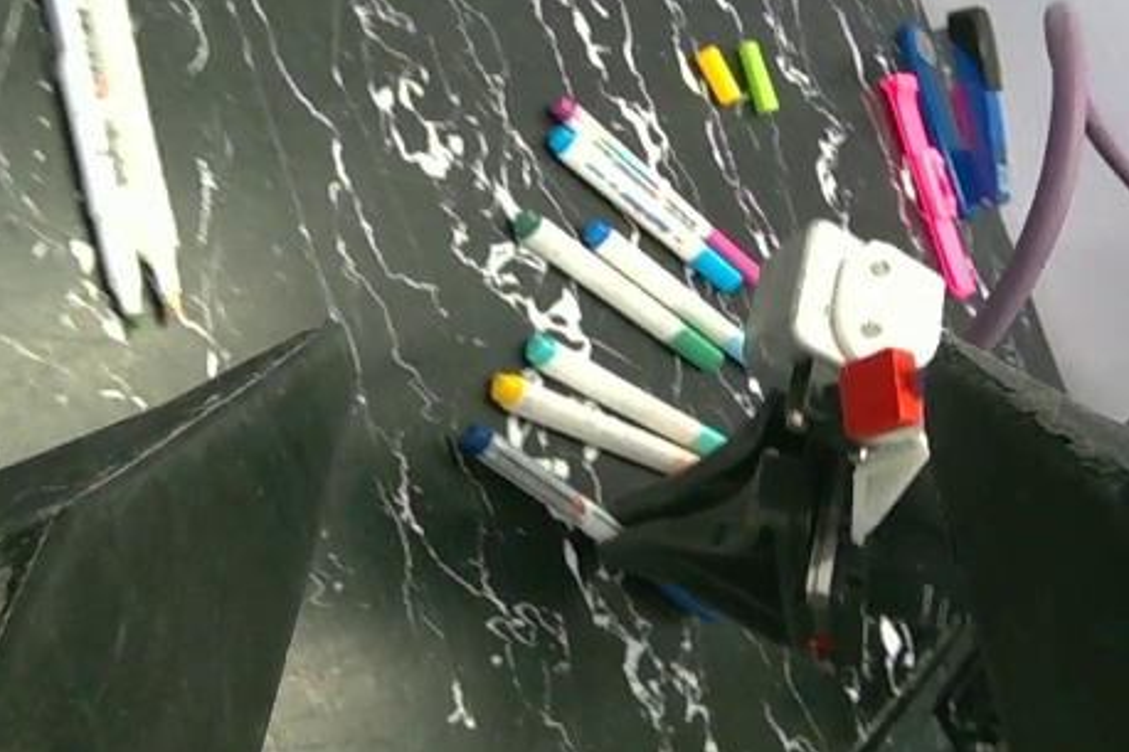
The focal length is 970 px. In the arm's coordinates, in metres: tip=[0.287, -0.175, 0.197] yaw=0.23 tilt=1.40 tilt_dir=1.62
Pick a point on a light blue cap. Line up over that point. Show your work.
Light blue cap: at (713, 267)
Spot straight below the gripper: (141, 501)
Gap right in the image ≈ 0.230 m
Gap up in the image ≈ 0.141 m
Image right, in the arm's axes = (cos(yaw), sin(yaw)) = (cos(0.23), sin(0.23)) = (0.974, 0.228)
Image up, in the arm's axes = (-sin(yaw), cos(yaw)) = (-0.228, 0.974)
Move = gap right · image right + gap up · image up = 0.230 · (0.974, 0.228) + 0.141 · (-0.228, 0.974) = (0.192, 0.190) m
New position = tip + move = (0.287, -0.175) + (0.192, 0.190) = (0.479, 0.015) m
Distance to move = √(0.192² + 0.190²) = 0.270 m
Lined up to begin with (within 0.02 m)? 0.270 ≥ 0.02, so no
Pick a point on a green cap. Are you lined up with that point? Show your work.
Green cap: at (691, 346)
Spot straight below the gripper: (141, 501)
Gap right in the image ≈ 0.215 m
Gap up in the image ≈ 0.098 m
Image right, in the arm's axes = (cos(yaw), sin(yaw)) = (cos(0.23), sin(0.23)) = (0.974, 0.228)
Image up, in the arm's axes = (-sin(yaw), cos(yaw)) = (-0.228, 0.974)
Move = gap right · image right + gap up · image up = 0.215 · (0.974, 0.228) + 0.098 · (-0.228, 0.974) = (0.187, 0.144) m
New position = tip + move = (0.287, -0.175) + (0.187, 0.144) = (0.474, -0.031) m
Distance to move = √(0.187² + 0.144²) = 0.236 m
Lined up (within 0.02 m)? 0.236 ≥ 0.02, so no
